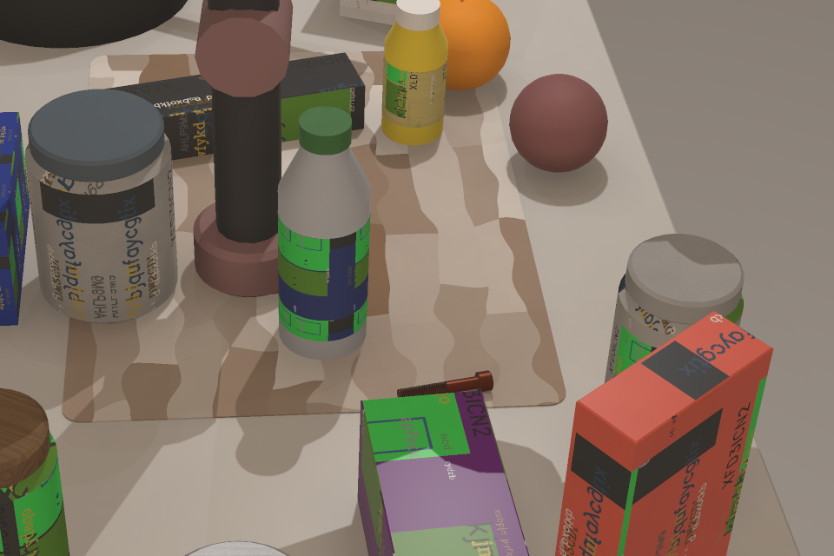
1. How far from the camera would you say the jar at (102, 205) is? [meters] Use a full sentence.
The jar at (102, 205) appears at a camera distance of 1.023 m.
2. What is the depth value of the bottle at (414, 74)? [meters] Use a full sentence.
From where the picture was taken, the bottle at (414, 74) is about 1.213 m away.
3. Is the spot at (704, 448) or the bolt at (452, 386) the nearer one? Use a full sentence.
In the depth comparison of the spot at (704, 448) and the bolt at (452, 386), the closer one is the spot at (704, 448).
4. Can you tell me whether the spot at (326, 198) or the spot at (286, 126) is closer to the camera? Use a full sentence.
Of the spot at (326, 198) and the spot at (286, 126), the one in front from the camera's view is the spot at (326, 198).
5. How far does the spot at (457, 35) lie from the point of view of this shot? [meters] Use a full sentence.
Along the camera's viewing axis, the spot at (457, 35) is 1.260 m out.
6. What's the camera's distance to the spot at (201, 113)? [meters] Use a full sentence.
The photo places the spot at (201, 113) at a depth of 1.207 m.
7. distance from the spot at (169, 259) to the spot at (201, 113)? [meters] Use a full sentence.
Going straight from the spot at (169, 259) to the spot at (201, 113) covers 0.159 m.
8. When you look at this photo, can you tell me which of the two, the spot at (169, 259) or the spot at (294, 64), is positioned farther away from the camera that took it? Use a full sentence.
For the spot at (169, 259) versus the spot at (294, 64), the deeper object is the spot at (294, 64).
